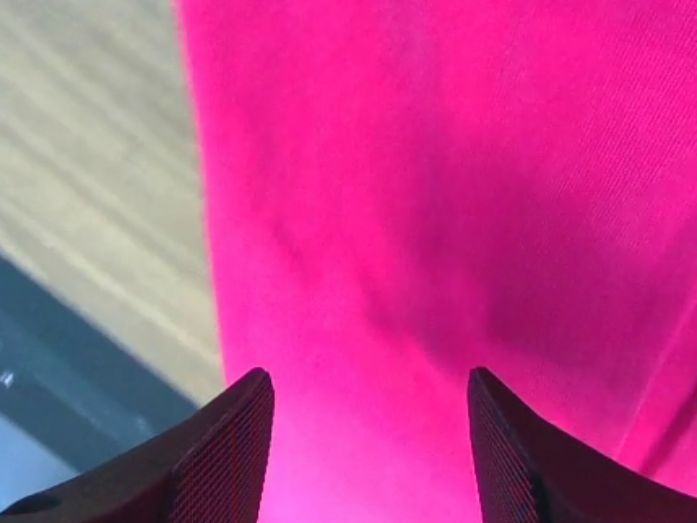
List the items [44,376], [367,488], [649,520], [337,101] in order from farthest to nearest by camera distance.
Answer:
[44,376]
[367,488]
[337,101]
[649,520]

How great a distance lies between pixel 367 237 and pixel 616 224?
6.0 cm

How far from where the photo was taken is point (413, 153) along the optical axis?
0.468ft

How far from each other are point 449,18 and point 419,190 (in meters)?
0.039

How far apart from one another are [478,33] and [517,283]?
57mm

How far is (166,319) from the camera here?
221mm

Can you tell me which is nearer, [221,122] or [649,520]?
[649,520]

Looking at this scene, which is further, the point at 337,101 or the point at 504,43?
the point at 337,101

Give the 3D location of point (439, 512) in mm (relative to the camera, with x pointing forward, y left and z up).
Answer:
(211, -31, -85)

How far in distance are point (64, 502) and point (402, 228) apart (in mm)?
98

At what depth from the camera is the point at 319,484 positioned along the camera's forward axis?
9.13 inches

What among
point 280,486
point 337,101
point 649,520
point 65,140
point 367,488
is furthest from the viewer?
point 280,486

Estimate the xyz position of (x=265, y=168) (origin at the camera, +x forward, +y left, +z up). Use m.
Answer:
(0.163, 0.020, 0.023)

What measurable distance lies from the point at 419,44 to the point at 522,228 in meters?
0.044

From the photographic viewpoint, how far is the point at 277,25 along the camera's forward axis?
0.140 m

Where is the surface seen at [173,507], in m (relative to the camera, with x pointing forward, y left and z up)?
(0.083, 0.023, -0.032)

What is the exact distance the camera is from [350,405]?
0.201 m

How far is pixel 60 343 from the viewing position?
0.264 metres

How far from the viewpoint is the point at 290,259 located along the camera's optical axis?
0.586ft

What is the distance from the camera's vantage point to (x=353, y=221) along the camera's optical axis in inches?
6.34

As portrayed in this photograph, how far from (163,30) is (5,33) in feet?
0.175

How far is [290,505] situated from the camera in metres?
0.250

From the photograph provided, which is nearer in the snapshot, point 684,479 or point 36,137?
point 684,479
